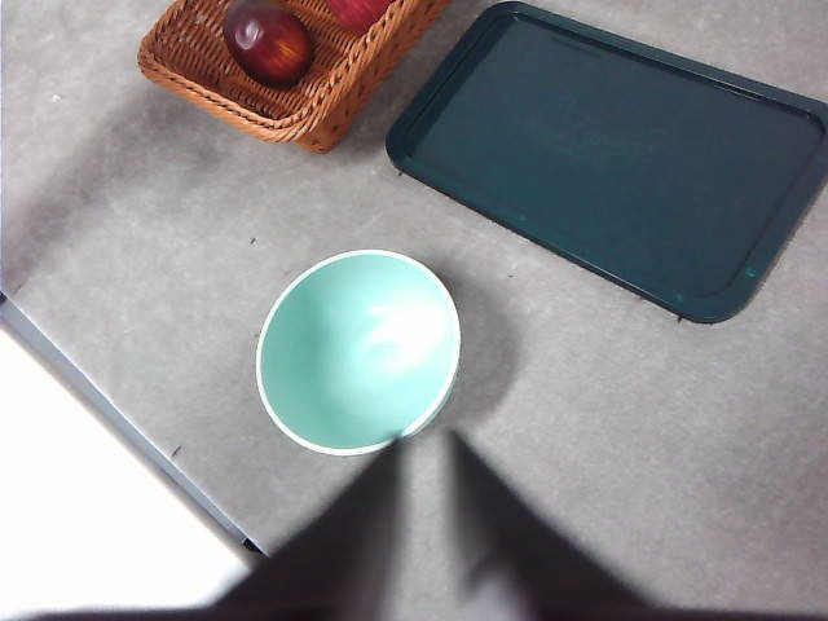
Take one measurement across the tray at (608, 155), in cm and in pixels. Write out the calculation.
Physical size: about 27.1 cm
Edge pixels: (448, 55), (796, 232)
Apparent size = sqrt((796 - 448)^2 + (232 - 55)^2) = 390 px
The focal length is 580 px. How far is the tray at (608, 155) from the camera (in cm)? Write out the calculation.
Depth = focal length * physical size / apparent size = 580 * 27.1 / 390 = 40.3 cm
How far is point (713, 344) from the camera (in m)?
0.332
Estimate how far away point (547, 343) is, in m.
0.356
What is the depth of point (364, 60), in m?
0.395
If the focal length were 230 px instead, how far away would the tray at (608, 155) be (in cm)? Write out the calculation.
Depth = focal length * physical size / apparent size = 230 * 27.1 / 390 = 16.0 cm
